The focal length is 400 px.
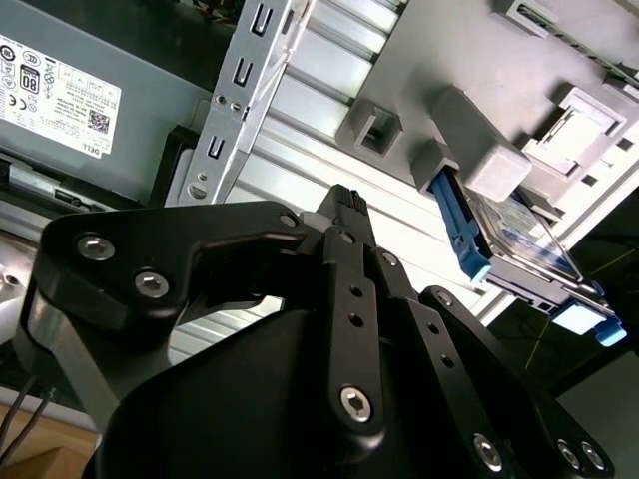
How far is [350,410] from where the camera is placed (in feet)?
0.21

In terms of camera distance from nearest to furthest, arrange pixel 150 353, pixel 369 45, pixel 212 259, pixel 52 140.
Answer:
1. pixel 150 353
2. pixel 212 259
3. pixel 52 140
4. pixel 369 45

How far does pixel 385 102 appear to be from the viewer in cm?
33.4

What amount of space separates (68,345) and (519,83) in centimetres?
35.3

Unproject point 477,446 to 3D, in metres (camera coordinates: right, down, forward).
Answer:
(0.027, 0.035, 0.066)

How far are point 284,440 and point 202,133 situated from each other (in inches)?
6.06

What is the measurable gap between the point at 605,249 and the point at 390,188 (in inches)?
51.72

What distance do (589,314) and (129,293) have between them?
0.28 metres

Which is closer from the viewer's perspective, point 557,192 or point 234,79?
point 234,79

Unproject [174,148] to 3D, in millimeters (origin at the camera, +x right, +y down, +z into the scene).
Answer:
(-70, -44, 192)

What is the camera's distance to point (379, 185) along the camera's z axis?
38.2 centimetres

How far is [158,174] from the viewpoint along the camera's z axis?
19.9cm

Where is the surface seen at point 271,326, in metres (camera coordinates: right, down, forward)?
(-0.010, 0.019, 0.083)

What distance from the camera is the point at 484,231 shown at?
0.25 meters

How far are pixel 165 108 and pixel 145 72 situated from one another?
1.8 centimetres

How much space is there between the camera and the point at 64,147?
0.21 metres

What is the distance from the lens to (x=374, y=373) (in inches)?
2.86

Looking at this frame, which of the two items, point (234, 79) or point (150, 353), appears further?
point (234, 79)

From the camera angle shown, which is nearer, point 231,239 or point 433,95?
point 231,239

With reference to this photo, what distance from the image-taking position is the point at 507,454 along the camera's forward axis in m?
0.07

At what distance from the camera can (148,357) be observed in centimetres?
7.1

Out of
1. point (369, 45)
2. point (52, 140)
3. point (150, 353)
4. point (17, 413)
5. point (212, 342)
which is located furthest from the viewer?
point (17, 413)

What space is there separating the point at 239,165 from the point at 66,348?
0.921ft
